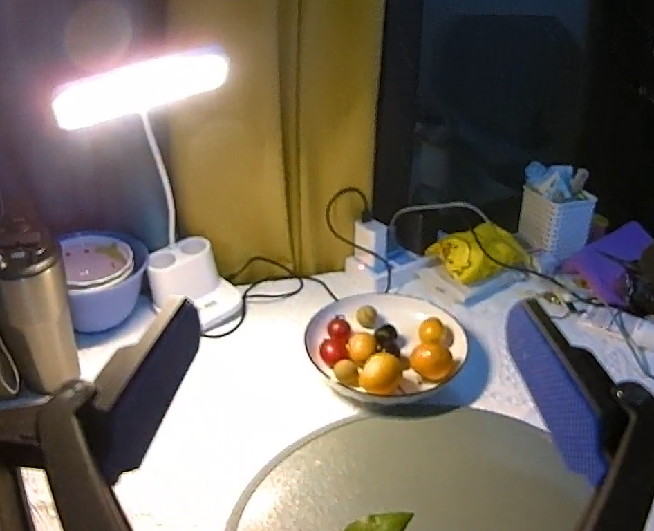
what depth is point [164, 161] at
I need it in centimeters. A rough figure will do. It's about 49 centimeters away.
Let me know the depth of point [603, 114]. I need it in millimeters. I'd say 905 millimeters.
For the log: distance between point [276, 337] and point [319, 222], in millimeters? 177 millimeters or so.
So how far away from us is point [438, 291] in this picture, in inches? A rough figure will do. 23 inches.
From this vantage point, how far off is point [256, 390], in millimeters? About 421 millimeters.
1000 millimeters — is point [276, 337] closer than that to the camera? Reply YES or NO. YES
